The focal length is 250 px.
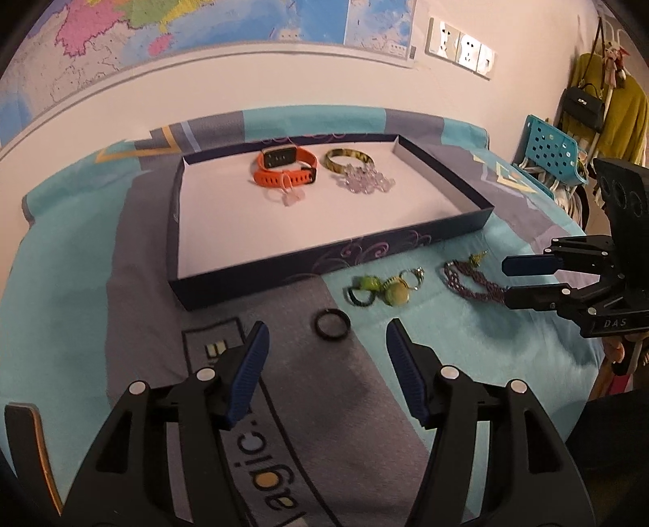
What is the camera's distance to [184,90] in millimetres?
249

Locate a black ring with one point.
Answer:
[332, 323]

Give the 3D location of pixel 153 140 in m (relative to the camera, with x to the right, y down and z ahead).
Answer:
(-0.248, -0.173, 0.262)

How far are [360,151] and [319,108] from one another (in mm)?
129

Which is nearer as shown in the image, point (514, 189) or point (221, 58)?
point (221, 58)

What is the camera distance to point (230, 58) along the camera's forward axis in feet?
0.803

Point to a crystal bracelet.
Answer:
(367, 180)

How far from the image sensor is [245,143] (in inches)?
10.05

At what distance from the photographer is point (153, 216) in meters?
0.199

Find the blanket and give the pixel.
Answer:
(73, 283)

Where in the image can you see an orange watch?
(283,166)

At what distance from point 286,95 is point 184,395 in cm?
40.1

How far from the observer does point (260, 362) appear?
0.331 ft

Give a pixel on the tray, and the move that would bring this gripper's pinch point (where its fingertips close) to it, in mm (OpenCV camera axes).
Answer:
[324,259], offset (-1, -36, 33)

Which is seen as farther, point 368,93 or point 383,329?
point 368,93

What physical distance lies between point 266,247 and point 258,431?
130 millimetres

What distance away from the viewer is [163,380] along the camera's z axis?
11.0 centimetres

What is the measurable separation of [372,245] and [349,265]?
2.2cm

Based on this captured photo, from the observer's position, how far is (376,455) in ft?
0.329

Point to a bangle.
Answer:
(348, 160)

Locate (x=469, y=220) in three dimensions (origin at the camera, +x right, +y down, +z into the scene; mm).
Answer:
(139, -40, 212)

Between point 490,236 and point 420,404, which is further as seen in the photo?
point 490,236

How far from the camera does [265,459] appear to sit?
0.093m
